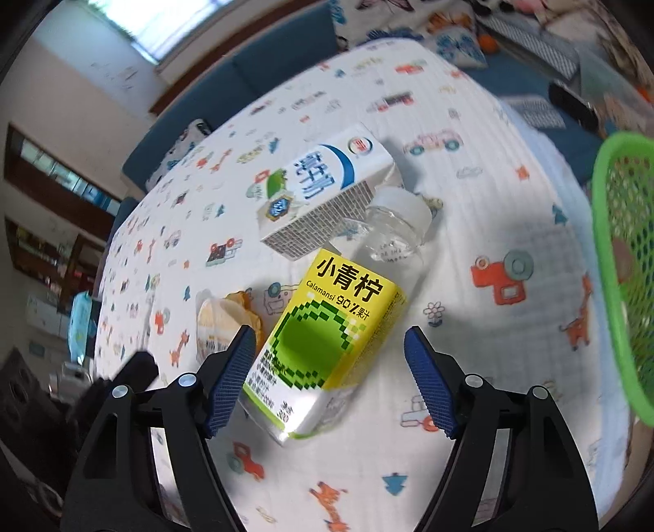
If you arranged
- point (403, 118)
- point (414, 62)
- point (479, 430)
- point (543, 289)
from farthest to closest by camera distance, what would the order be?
point (414, 62) > point (403, 118) > point (543, 289) > point (479, 430)

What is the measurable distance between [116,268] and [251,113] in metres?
0.514

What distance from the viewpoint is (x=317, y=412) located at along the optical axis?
0.372 ft

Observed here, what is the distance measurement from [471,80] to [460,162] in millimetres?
140

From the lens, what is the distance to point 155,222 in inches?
16.14

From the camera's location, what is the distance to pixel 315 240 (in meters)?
0.190

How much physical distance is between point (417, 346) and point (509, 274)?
83 millimetres

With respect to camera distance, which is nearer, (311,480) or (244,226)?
(311,480)

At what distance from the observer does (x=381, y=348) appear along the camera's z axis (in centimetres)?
15.0

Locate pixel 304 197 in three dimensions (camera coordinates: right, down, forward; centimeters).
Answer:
(-1.7, -4.5, 16.7)

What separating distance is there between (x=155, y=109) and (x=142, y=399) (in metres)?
1.835

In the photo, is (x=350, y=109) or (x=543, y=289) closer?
(x=543, y=289)

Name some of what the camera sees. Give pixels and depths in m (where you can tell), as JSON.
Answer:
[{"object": "green mesh basket", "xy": [604, 228]}, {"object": "white-and-blue milk carton", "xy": [322, 192], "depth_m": 0.162}, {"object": "yellow-green label", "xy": [327, 339], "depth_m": 0.122}]

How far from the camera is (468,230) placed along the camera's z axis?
14.9 cm

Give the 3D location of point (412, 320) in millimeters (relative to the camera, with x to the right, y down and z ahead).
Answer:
(51, 35, 147)

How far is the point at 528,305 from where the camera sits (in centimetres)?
11.4

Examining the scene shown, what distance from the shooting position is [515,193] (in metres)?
0.138

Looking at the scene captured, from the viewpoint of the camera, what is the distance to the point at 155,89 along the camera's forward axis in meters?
1.143
